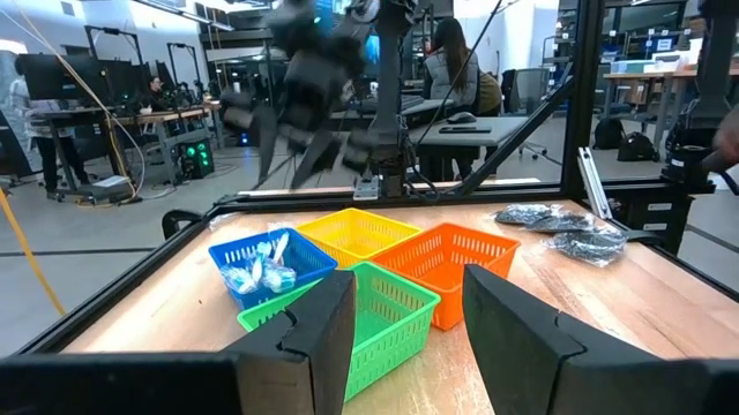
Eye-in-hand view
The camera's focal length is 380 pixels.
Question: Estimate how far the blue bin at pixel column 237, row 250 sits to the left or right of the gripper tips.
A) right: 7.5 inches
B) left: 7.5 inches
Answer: B

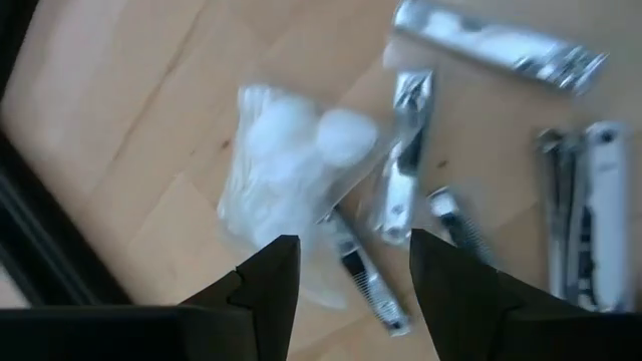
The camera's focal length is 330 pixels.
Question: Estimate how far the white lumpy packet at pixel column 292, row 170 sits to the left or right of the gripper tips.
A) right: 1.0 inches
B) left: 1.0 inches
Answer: B

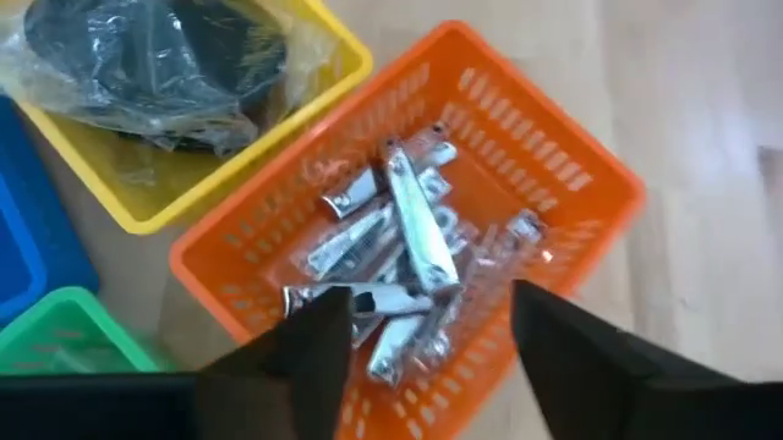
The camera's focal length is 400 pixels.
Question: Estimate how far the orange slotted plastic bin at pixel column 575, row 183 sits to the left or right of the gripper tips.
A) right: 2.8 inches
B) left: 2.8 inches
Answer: A

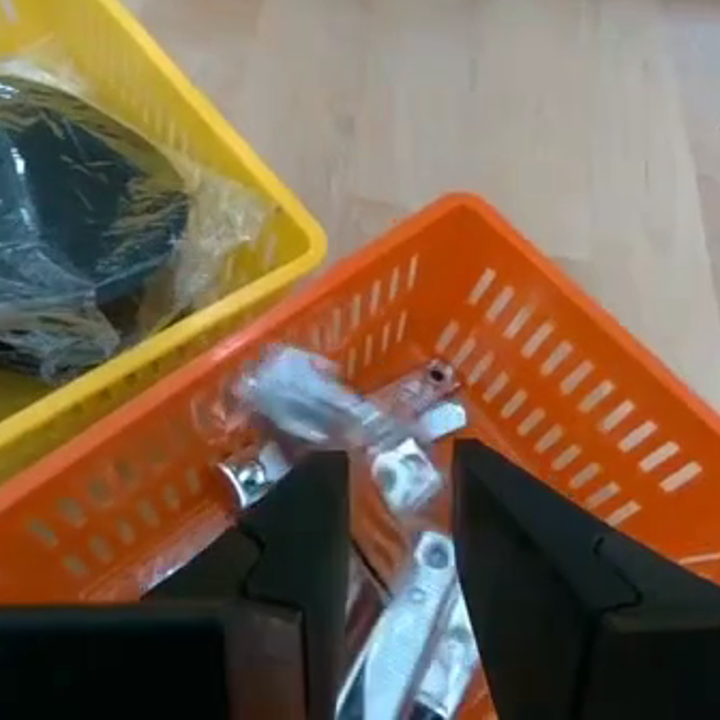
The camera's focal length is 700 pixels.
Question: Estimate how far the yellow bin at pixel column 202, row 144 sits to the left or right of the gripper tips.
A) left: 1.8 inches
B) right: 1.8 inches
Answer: A

